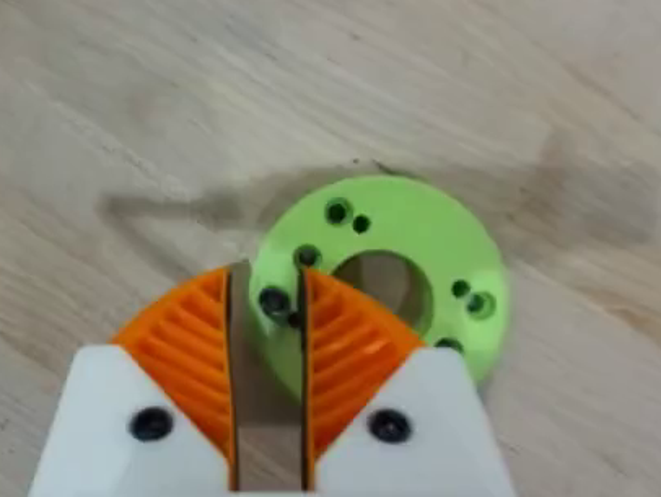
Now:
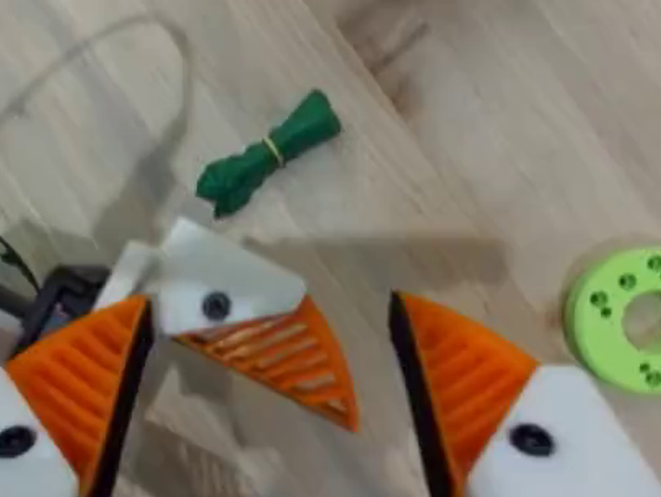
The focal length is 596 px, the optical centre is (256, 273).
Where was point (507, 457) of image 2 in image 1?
on the gripper
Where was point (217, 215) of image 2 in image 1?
out of view
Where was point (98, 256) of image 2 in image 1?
out of view
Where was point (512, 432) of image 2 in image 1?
on the gripper
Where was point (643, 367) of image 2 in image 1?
hidden
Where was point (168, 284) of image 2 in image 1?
out of view
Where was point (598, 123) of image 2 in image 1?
[187, 25]
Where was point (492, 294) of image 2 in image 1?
hidden
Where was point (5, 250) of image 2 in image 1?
out of view
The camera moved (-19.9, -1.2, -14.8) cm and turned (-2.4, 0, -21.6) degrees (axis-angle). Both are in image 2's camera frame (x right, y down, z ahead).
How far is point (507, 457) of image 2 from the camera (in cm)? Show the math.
Match in image 1: it moves with the camera, so can't triangulate
Estimated depth ≈ 10.6 cm
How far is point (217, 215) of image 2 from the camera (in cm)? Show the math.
Match in image 1: out of view, so can't triangulate
Estimated depth ≈ 38.2 cm
